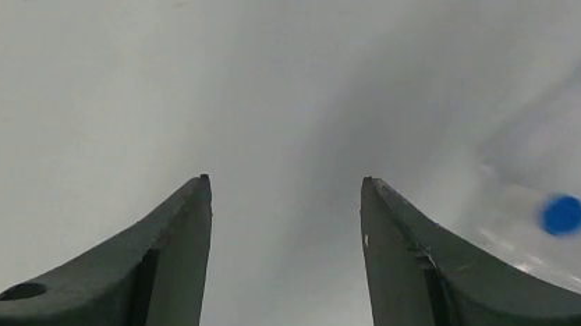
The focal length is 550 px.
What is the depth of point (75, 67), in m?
0.268
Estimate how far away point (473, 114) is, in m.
0.259
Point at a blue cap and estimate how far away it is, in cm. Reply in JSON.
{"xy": [563, 212], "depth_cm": 25.7}
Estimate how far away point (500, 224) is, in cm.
25.8
